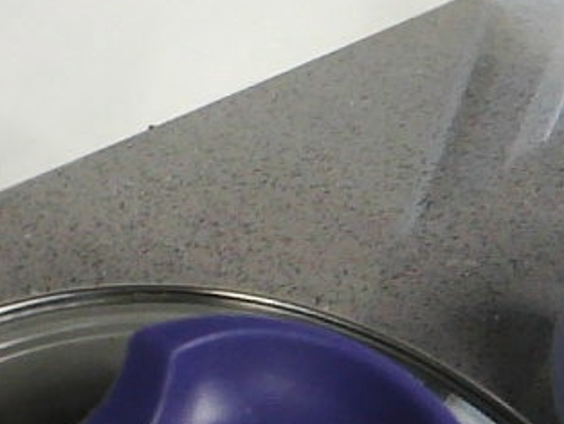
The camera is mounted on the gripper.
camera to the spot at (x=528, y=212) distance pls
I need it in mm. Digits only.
504
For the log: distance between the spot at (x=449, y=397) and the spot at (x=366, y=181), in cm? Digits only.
31.8
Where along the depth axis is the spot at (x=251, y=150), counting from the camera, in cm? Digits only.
50.0
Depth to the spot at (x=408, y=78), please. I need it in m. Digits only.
0.597
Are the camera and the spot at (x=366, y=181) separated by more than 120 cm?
no
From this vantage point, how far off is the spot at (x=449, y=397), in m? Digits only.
0.185
